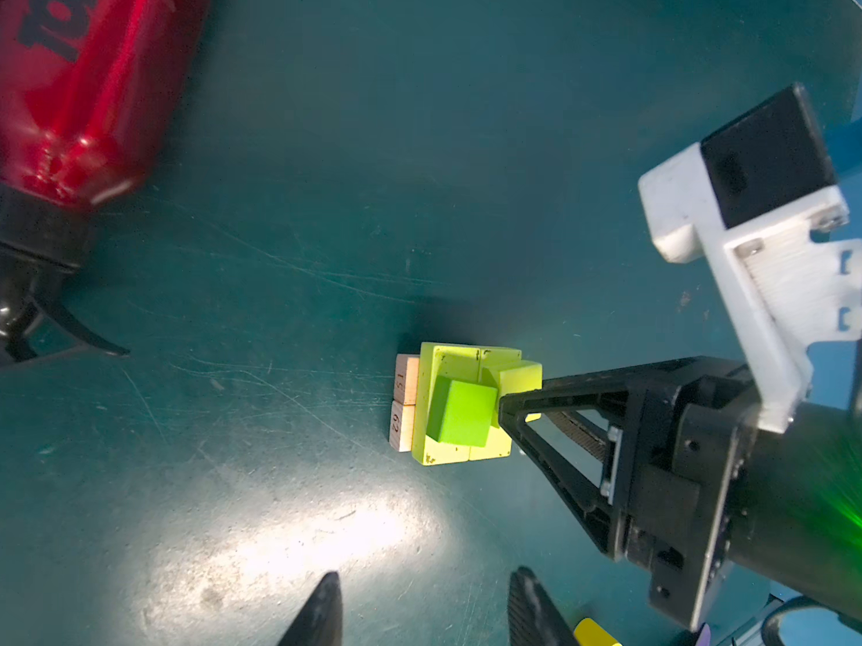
Suppose the yellow cylinder at 601,645 and the red bottle at 75,51 swapped spots. In the image, which side of the red bottle at 75,51 would the yellow cylinder at 601,645 then be on: right or left? Answer: left
If this were one lens of a stereo pair, which would show the larger disparity between left and right images: the lime-green cube at 461,404 or the yellow cylinder at 601,645? Answer: the lime-green cube
In the camera's view, which way would the yellow cylinder at 601,645 need to slide to line up with the lime-green cube at 461,404: right or left? Answer: left
If the lime-green cube at 461,404 were shoved straight away from the red bottle at 75,51, which way would it slide in the camera's view, right or left? Answer: right
After turning the picture upside down, would the yellow cylinder at 601,645 end up nearer the top edge than the lime-green cube at 461,404? Answer: yes
